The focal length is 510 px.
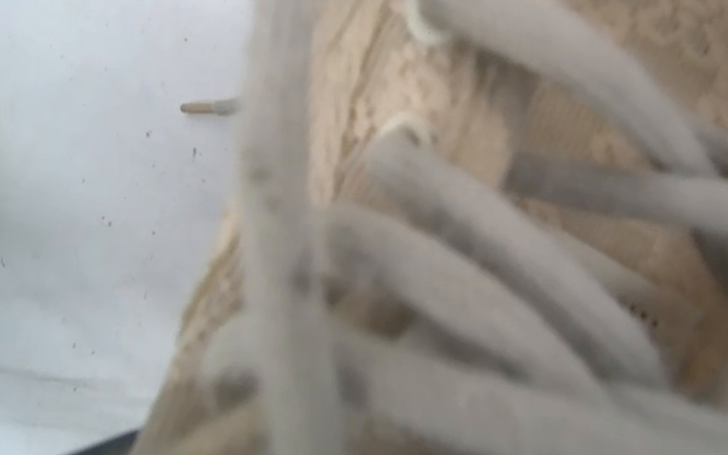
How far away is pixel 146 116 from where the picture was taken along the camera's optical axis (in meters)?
0.191

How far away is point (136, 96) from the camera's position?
193mm

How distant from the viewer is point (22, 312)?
22.9cm

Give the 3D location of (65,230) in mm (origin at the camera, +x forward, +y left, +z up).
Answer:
(214, 114, 0)

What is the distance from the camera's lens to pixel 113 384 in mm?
203

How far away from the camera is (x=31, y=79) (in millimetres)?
224

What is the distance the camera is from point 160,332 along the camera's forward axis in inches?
7.49

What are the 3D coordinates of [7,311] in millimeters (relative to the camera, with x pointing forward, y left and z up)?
(234, 145, -31)

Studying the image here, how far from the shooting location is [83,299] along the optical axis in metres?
0.210

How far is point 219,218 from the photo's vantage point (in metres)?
0.175

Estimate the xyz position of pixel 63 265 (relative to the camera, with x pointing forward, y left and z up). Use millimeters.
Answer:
(215, 115, -12)

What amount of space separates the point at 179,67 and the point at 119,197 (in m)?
0.051

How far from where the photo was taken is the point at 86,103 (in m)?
0.207
